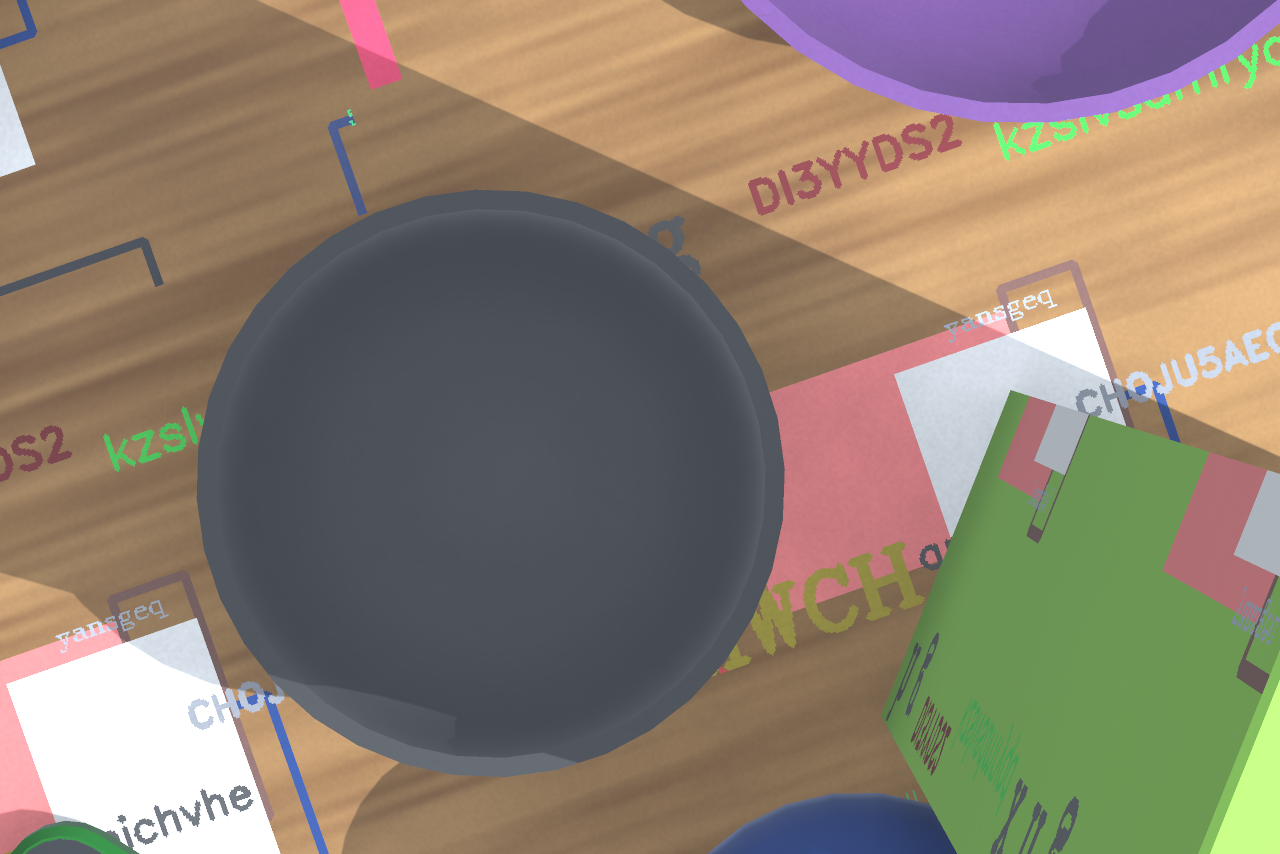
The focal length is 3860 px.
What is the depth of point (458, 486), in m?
0.623
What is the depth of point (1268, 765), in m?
0.331
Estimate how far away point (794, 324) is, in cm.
62.6
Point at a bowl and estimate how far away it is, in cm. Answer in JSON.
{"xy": [490, 483], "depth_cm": 62.3}
